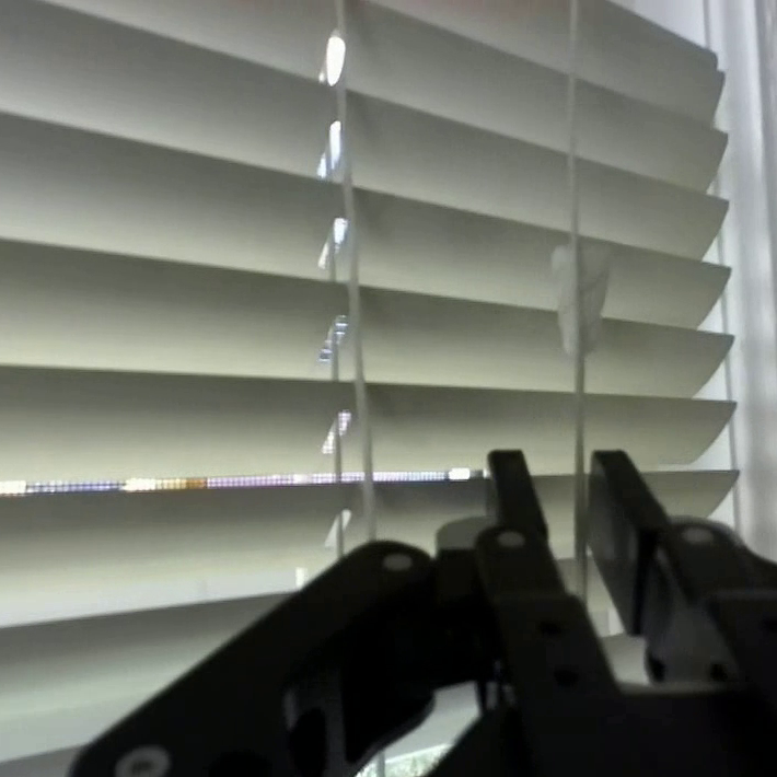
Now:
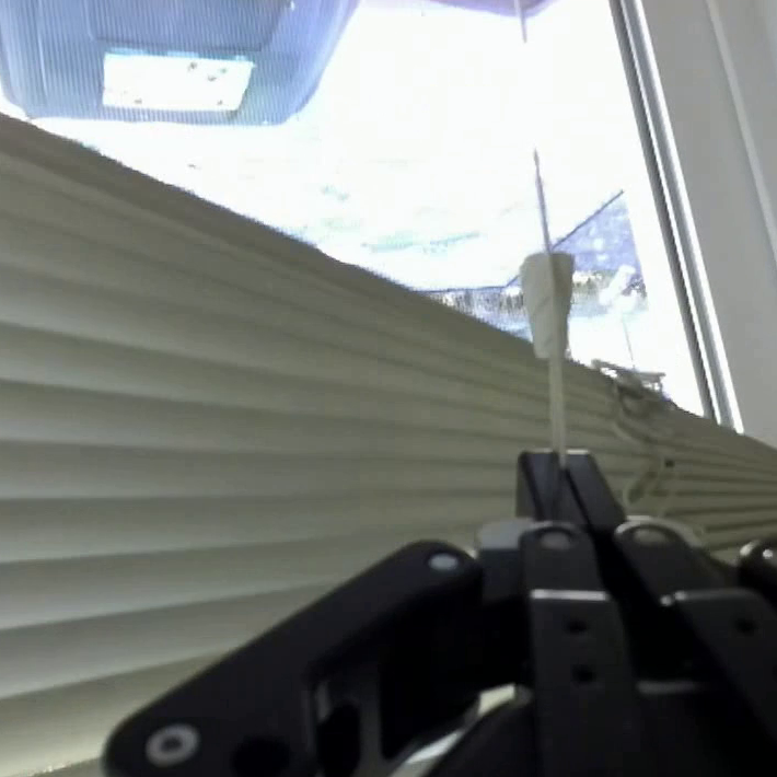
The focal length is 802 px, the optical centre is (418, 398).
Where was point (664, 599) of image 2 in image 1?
on the gripper
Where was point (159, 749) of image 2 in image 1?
on the gripper
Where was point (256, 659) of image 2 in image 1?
on the gripper
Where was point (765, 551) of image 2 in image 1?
on the gripper
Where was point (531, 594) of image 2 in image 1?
on the gripper
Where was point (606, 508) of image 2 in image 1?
on the gripper
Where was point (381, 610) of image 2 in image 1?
on the gripper
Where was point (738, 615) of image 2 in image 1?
on the gripper
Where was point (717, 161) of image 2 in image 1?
out of view
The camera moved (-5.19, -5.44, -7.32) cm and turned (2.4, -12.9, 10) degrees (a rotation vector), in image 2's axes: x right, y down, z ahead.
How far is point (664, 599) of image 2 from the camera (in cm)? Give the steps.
In image 1: it moves with the camera, so can't triangulate
Estimated depth ≈ 11.0 cm
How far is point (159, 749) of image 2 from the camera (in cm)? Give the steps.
In image 1: it moves with the camera, so can't triangulate
Estimated depth ≈ 8.4 cm
